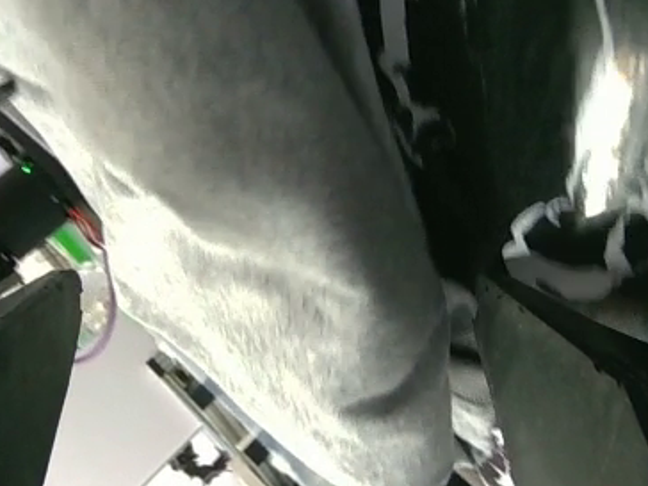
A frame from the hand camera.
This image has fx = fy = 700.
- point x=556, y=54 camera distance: 9.4 centimeters
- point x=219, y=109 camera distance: 10.9 centimeters
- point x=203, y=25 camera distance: 10.1 centimeters
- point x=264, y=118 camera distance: 11.1 centimeters
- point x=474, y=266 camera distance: 15.4 centimeters
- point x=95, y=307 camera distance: 75.7 centimeters
